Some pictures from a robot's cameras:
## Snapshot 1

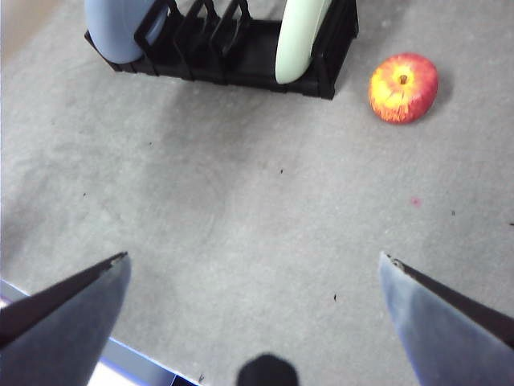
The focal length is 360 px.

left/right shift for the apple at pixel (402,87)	right 0.146 m
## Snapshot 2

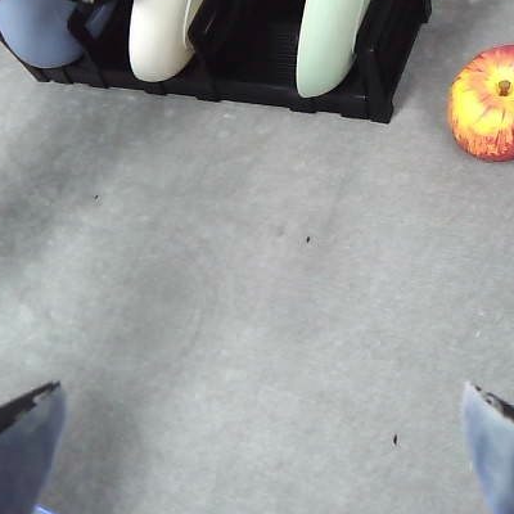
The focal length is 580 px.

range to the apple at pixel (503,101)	0.375 m
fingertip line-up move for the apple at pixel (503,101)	right 0.146 m, up 0.047 m
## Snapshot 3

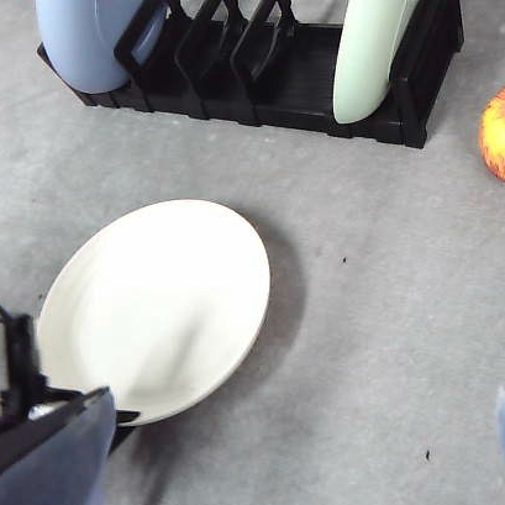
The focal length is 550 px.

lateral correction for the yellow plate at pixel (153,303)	left
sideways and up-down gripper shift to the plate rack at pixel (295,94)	left 0.021 m, up 0.058 m
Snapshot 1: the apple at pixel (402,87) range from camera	0.380 m
